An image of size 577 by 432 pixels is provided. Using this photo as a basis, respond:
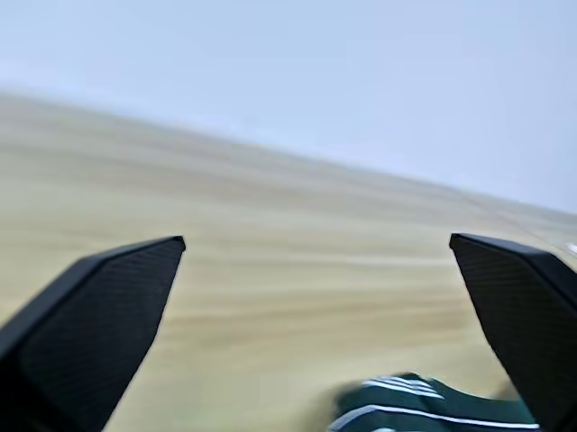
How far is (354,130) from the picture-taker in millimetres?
586

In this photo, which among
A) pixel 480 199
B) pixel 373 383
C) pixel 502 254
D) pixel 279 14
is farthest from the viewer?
pixel 480 199

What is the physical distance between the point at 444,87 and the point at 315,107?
0.281 metres

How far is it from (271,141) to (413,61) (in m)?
0.313

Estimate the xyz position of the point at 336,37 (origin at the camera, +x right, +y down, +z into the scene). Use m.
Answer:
(0.070, -0.335, 0.472)

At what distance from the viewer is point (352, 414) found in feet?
0.576

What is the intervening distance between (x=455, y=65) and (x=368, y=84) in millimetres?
189

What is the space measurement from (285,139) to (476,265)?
1.721 ft

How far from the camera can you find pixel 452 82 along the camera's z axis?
57.1cm

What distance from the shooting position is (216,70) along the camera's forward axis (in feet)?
1.492

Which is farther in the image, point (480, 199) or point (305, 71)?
point (480, 199)

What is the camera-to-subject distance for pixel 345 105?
548mm

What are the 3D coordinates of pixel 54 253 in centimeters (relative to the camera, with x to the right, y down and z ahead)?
(-19.6, 1.8, 22.1)

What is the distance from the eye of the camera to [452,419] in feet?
0.642

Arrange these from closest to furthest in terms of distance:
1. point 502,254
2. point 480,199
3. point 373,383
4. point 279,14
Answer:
point 502,254
point 373,383
point 279,14
point 480,199

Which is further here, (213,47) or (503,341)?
(213,47)

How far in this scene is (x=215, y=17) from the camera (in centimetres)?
41.1

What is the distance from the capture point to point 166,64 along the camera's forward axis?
1.411 feet

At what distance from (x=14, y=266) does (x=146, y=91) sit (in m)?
0.356

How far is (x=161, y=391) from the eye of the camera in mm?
169

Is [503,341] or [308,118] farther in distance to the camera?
[308,118]

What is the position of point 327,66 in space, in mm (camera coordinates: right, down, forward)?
(57, -300, 496)

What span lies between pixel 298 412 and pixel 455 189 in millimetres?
758
